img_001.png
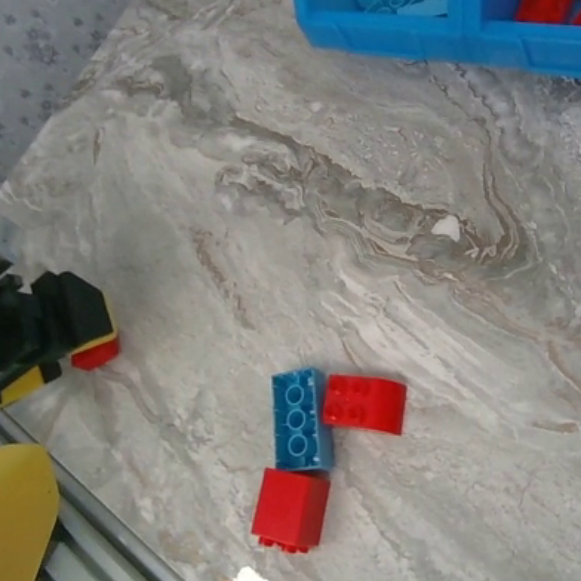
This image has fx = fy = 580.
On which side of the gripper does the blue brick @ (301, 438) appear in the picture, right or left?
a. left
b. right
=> a. left
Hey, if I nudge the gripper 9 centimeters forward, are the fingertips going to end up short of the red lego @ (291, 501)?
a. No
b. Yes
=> b. Yes
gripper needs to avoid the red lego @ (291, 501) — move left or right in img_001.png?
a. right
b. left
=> a. right
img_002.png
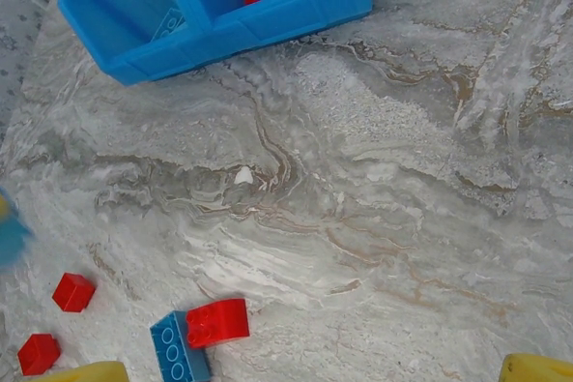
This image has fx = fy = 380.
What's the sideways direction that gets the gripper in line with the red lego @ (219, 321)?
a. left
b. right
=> a. left
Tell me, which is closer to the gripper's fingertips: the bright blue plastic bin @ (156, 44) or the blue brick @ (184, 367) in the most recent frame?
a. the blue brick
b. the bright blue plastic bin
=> a. the blue brick
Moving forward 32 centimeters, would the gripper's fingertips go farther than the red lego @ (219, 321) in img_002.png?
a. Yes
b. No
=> a. Yes
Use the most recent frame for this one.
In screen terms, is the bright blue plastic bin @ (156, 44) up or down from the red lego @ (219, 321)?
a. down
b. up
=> b. up
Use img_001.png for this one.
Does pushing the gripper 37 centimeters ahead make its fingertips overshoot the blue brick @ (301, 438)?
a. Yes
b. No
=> a. Yes
